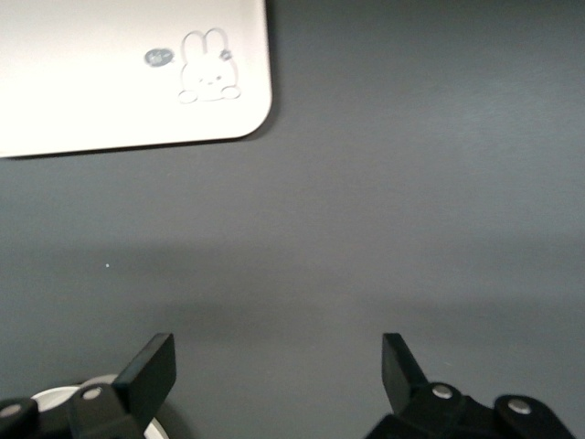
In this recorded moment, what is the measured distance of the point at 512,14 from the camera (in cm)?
28.9

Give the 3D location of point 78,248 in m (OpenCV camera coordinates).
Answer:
(-0.220, 0.028, 0.357)

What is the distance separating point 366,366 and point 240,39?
0.324m

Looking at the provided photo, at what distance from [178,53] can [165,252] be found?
0.186 metres

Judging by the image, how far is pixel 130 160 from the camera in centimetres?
33.8

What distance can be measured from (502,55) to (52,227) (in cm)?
44.9

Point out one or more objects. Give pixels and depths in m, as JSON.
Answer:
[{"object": "tray", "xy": [120, 73], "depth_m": 0.322}]

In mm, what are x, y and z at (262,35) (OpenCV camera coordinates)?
(-28, -161, 305)

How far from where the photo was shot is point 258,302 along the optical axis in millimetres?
346

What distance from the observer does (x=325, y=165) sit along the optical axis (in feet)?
1.052

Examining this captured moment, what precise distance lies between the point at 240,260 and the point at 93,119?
0.192 metres

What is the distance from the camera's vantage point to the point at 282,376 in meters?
0.354

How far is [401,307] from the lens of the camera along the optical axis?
332 millimetres

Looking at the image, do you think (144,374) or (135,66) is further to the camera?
(135,66)

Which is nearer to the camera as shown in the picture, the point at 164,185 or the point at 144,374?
the point at 144,374

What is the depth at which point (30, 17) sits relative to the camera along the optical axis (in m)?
0.323

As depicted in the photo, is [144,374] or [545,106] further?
[545,106]

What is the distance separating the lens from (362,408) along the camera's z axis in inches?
13.79
